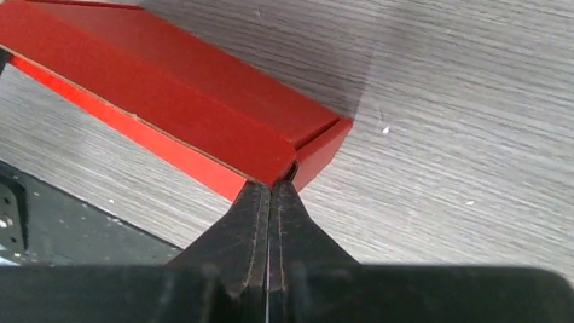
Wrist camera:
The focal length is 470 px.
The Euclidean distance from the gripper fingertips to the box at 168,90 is 0.05 metres.
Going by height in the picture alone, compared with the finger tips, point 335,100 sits higher.
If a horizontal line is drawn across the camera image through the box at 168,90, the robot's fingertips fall below it.
